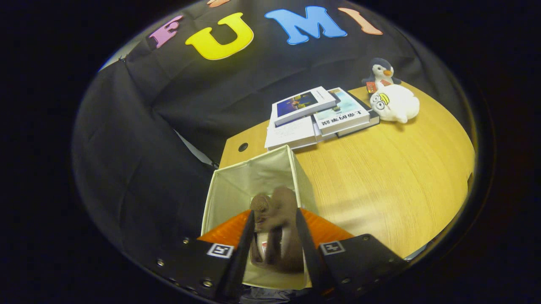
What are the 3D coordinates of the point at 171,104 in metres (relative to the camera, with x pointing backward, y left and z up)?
(-0.597, 0.617, 0.365)

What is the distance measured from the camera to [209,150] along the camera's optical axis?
92.7 centimetres

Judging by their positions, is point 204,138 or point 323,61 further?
point 204,138

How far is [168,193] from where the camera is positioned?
1.828 ft

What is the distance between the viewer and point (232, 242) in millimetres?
80

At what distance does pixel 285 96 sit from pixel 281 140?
392 millimetres

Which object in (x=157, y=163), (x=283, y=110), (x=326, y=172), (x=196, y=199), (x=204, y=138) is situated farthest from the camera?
(x=204, y=138)

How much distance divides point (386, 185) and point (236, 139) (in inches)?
26.87

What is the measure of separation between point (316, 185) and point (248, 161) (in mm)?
193

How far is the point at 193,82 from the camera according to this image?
0.534 m

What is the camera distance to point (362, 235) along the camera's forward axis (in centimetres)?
6.7

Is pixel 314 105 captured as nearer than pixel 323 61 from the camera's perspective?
Yes

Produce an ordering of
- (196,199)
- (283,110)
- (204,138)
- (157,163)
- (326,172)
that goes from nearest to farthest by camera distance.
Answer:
(326,172)
(283,110)
(157,163)
(196,199)
(204,138)

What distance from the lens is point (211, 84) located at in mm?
567

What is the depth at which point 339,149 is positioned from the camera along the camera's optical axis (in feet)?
1.235

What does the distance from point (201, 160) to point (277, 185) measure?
0.847 m

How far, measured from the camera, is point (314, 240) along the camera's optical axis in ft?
0.267

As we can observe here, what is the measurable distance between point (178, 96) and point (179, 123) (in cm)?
21.7

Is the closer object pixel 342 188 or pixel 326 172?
pixel 342 188

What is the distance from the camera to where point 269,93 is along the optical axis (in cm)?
64.6

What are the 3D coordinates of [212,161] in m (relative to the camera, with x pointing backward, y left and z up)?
(-1.035, 0.501, -0.042)

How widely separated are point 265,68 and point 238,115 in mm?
332

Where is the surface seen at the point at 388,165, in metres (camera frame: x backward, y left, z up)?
(-0.272, -0.297, -0.025)
